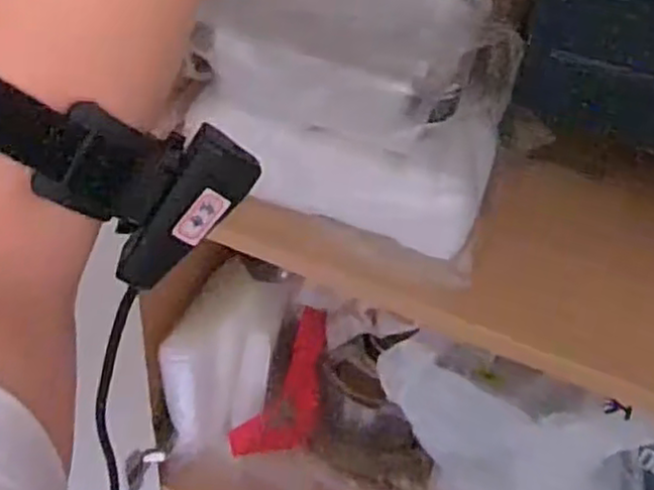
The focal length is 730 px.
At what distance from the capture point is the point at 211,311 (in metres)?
0.662

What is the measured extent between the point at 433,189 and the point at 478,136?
4.9 centimetres

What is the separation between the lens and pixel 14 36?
0.235 m

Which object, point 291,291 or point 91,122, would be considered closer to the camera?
point 91,122

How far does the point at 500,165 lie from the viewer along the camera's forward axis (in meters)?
0.527

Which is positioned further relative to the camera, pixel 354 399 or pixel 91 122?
pixel 354 399

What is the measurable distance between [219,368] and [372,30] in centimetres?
36.1

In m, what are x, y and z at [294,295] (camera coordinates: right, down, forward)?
(-0.031, 0.047, 0.681)

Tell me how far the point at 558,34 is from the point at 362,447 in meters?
0.437

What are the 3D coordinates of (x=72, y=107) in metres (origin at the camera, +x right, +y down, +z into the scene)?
(-0.085, -0.046, 0.242)

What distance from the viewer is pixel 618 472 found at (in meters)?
0.611

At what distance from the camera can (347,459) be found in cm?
73.8

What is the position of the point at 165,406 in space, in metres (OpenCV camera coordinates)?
(-0.151, 0.151, 0.682)

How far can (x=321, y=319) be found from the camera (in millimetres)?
695

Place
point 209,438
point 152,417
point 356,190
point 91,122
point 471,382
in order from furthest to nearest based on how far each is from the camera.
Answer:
1. point 209,438
2. point 152,417
3. point 471,382
4. point 356,190
5. point 91,122

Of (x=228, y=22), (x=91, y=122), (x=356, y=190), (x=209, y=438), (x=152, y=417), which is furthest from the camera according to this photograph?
(x=209, y=438)

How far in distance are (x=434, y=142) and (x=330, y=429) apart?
14.53 inches

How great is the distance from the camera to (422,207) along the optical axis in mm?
489

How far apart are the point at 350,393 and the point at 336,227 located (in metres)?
0.302

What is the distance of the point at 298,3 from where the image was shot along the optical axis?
1.542 feet

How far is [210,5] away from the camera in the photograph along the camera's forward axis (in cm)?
44.3

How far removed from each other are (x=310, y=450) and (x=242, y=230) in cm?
36.6

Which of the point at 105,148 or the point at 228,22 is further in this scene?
the point at 228,22
